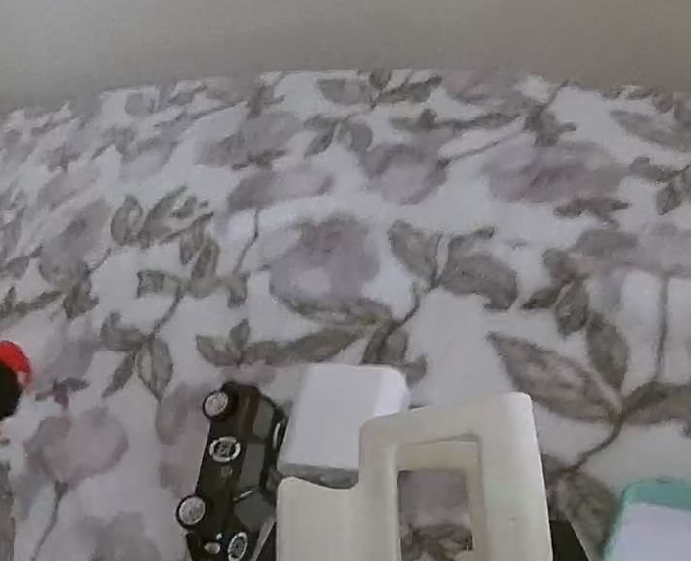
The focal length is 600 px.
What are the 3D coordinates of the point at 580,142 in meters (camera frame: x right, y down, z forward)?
(0.131, -0.082, 0.320)

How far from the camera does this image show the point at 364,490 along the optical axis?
4.17 inches

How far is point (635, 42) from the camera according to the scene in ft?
1.178

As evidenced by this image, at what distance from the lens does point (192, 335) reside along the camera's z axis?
0.958 ft

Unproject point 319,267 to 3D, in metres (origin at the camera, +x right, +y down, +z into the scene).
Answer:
(-0.013, -0.006, 0.292)

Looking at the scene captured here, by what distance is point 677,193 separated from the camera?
10.85 inches

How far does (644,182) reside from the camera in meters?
0.287

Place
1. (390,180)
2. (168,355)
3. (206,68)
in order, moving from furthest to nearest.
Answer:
(206,68)
(390,180)
(168,355)

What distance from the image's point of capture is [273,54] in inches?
19.41

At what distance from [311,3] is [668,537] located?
0.439 m

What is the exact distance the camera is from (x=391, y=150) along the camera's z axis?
0.356 m

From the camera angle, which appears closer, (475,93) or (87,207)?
(475,93)

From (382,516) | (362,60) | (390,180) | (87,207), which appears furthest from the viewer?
(362,60)

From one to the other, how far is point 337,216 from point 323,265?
0.131ft

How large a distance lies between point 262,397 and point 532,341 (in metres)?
0.111

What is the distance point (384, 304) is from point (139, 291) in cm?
14.6

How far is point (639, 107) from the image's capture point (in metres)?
0.333

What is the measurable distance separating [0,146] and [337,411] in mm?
572

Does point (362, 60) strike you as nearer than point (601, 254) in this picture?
No

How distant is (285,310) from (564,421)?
0.137 meters

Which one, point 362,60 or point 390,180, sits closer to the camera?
point 390,180

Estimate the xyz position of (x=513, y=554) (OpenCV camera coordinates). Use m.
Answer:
(0.027, 0.044, 0.088)

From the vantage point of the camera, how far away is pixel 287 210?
33.3 centimetres
